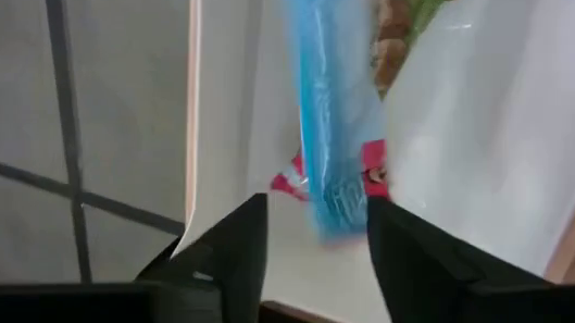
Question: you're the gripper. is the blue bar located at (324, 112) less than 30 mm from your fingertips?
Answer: No.

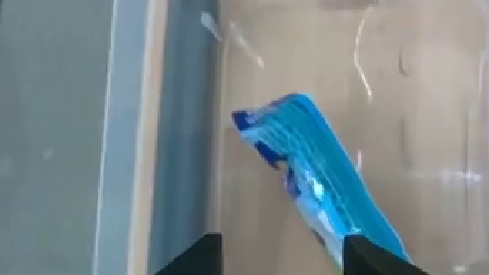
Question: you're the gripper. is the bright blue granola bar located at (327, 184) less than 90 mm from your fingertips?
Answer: Yes.

